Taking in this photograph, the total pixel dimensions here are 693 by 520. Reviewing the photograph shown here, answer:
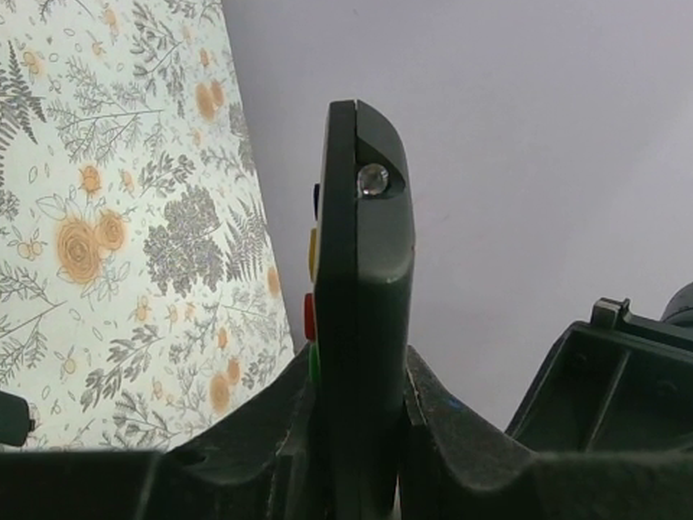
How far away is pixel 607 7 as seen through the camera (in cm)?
66.5

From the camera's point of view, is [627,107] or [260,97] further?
[260,97]

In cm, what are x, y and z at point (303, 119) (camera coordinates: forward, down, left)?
(76.1, -18.6, 5.6)

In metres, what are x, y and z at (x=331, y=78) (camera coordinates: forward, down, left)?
(0.744, -0.234, 0.019)

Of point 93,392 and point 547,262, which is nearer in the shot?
point 93,392

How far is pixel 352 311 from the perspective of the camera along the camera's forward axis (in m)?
0.073

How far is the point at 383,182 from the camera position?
0.085m

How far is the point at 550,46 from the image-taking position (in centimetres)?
68.6

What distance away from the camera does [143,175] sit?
18.80 inches

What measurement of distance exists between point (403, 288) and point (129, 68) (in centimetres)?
47.3

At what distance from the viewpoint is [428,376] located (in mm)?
113

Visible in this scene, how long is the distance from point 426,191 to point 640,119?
275 mm

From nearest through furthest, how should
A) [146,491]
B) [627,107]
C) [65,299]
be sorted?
[146,491] → [65,299] → [627,107]

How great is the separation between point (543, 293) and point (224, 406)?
44.3cm

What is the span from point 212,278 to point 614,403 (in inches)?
17.68

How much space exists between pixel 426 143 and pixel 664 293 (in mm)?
369

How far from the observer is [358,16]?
28.44 inches

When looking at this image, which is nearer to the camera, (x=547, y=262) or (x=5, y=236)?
(x=5, y=236)

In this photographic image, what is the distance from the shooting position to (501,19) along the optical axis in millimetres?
692

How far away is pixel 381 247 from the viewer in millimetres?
74

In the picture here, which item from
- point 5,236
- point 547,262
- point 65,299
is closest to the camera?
point 5,236

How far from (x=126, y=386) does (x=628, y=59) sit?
2.139ft

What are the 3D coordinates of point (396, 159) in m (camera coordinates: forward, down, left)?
(0.089, -0.016, -0.008)
